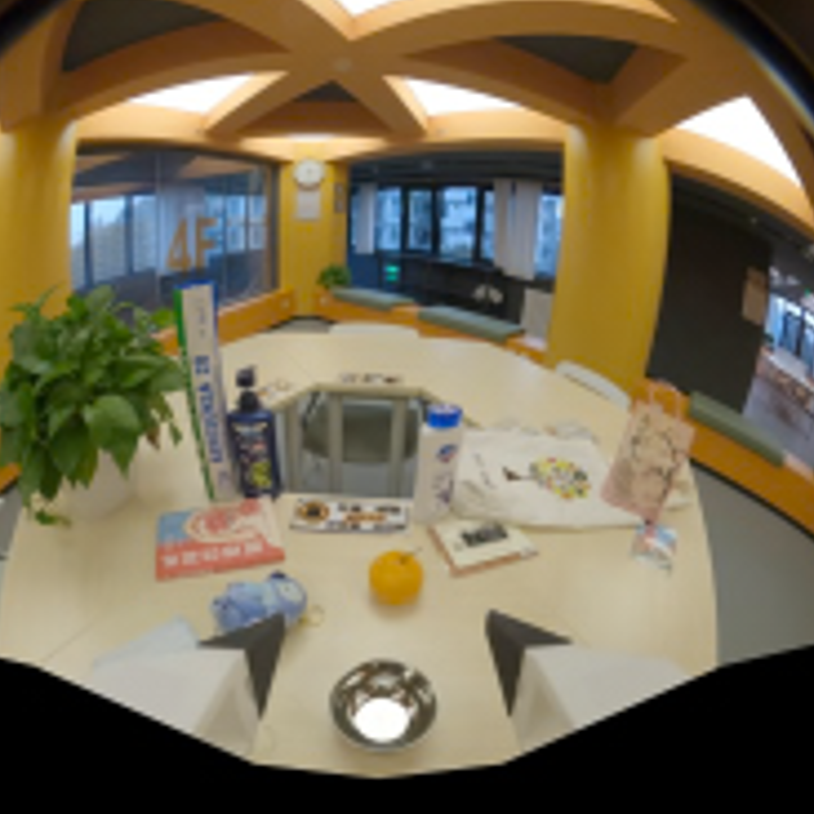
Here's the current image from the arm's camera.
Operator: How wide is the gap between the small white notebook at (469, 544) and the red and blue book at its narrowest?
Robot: roughly 23.5 cm
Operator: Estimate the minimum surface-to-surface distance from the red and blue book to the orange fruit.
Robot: roughly 14.0 cm
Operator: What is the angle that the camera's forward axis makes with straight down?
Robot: roughly 65 degrees
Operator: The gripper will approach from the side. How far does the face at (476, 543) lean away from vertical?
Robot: roughly 90 degrees
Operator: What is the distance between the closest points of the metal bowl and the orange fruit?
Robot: roughly 12.3 cm
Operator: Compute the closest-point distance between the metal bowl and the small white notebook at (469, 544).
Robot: roughly 22.0 cm
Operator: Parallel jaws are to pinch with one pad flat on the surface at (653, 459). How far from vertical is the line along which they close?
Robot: roughly 66 degrees
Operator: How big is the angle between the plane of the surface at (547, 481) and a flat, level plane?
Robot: roughly 1 degree
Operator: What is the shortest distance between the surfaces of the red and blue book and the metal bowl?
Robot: roughly 23.5 cm
